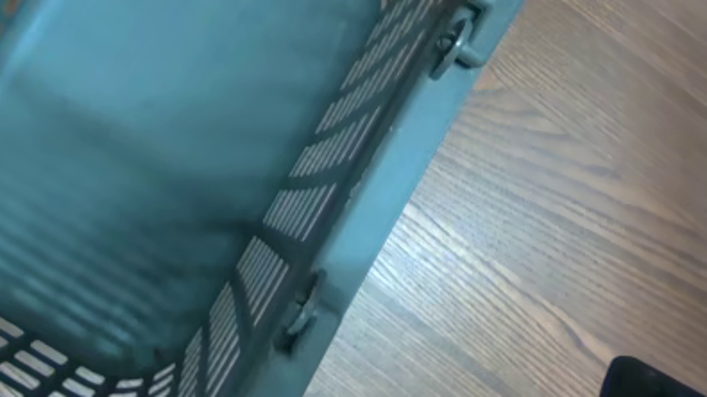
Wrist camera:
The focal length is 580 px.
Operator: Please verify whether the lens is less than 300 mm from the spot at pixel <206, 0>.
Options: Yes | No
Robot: No
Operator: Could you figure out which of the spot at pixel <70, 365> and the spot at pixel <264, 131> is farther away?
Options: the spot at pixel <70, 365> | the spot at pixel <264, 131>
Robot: the spot at pixel <264, 131>
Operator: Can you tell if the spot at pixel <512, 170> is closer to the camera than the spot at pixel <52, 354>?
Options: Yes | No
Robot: No
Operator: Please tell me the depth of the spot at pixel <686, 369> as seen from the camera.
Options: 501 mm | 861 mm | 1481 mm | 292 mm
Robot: 501 mm
